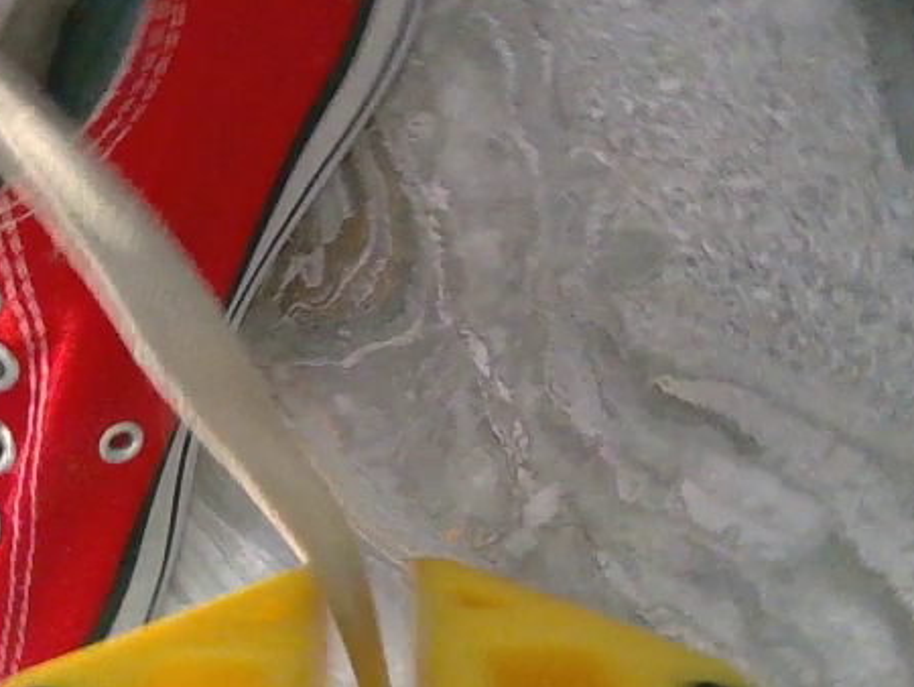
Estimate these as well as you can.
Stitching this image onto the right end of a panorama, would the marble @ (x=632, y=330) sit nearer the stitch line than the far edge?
No
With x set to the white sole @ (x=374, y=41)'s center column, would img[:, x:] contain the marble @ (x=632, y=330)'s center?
Yes
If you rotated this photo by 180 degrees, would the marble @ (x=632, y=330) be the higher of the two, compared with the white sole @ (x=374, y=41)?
Yes
